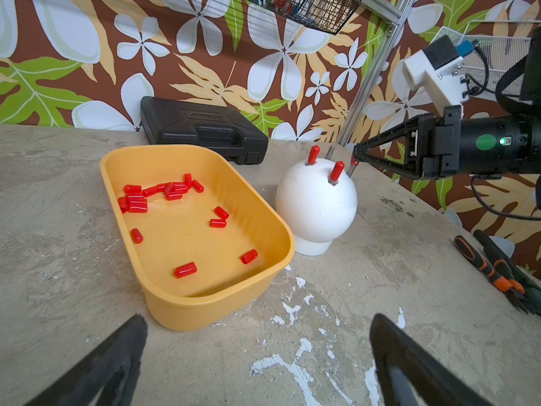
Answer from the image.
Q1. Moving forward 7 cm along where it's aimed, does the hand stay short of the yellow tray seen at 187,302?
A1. No.

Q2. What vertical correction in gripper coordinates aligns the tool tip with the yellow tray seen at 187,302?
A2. 5.0 cm down.

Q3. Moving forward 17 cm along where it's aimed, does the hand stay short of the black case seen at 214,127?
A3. Yes.

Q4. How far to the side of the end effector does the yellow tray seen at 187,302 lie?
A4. 5.4 cm left.

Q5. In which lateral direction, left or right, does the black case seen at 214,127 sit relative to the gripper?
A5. Left.

